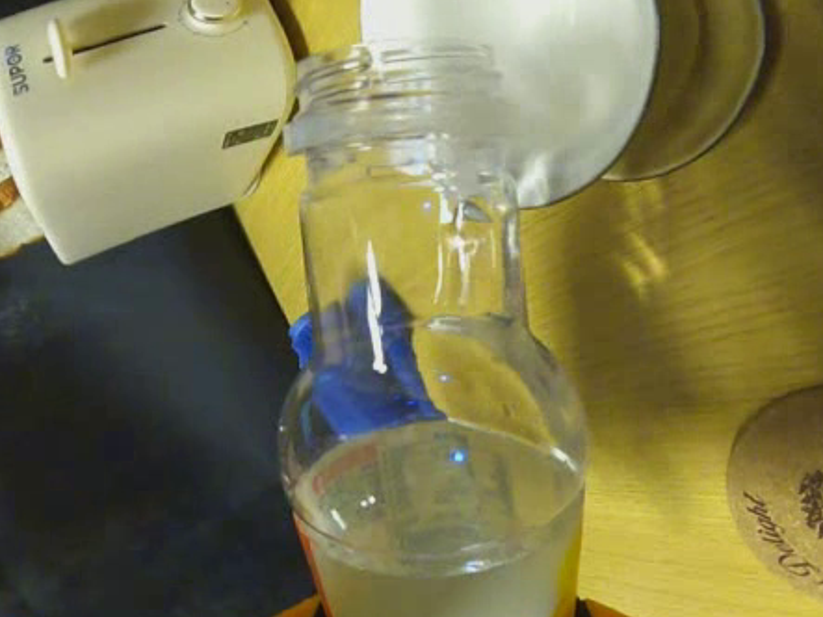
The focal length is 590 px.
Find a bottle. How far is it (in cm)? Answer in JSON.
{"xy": [431, 419], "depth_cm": 9.3}
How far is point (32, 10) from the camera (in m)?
0.182
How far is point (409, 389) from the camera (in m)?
0.093
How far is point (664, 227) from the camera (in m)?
0.166
